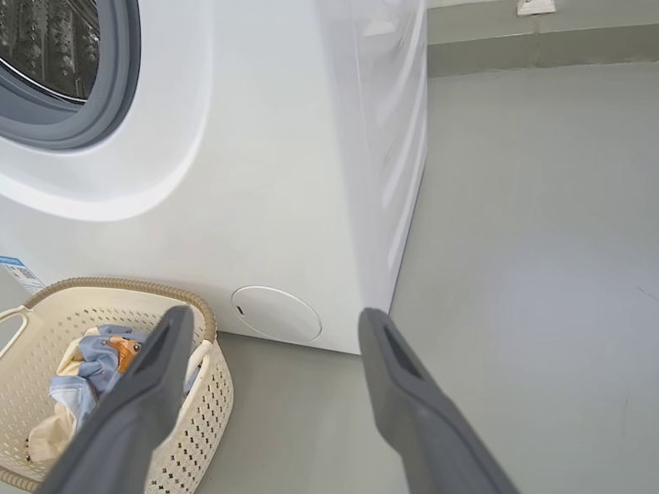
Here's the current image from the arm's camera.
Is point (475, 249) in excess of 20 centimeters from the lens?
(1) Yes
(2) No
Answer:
1
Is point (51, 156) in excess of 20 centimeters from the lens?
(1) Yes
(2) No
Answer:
1
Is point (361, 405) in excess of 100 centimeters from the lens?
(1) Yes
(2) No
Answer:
2
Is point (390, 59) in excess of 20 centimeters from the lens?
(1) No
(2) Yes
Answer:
2
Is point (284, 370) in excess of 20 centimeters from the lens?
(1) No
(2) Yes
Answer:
2
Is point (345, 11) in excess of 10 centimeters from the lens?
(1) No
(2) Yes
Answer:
2
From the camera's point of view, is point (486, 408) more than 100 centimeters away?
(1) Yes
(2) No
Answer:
2
